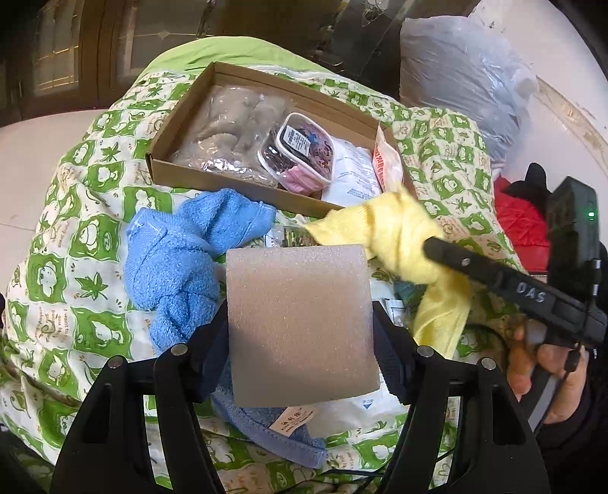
Need depth of the blue towel at (178,258) from the camera. (in centimeters) Leave out the unit.
Answer:
11.6
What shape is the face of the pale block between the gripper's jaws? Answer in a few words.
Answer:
Roughly square
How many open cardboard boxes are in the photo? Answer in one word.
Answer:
One
Ranking the cardboard box at (253,188) and point (160,396) by distance from the camera, which comes out farther?
Answer:
cardboard box at (253,188)
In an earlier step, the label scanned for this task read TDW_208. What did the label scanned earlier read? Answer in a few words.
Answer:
It read TDW_208
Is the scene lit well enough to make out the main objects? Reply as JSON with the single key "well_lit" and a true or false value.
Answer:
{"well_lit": true}
